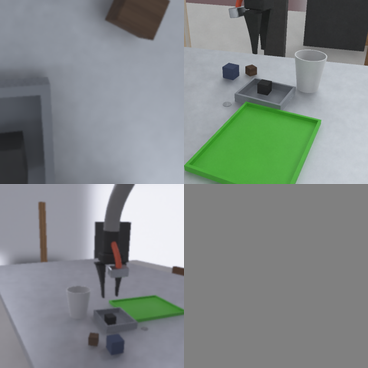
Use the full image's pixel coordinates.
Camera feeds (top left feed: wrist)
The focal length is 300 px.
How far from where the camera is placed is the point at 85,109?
195 mm

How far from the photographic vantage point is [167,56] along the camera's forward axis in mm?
198

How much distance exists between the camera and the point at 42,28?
17.8 centimetres

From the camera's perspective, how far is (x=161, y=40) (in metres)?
0.20
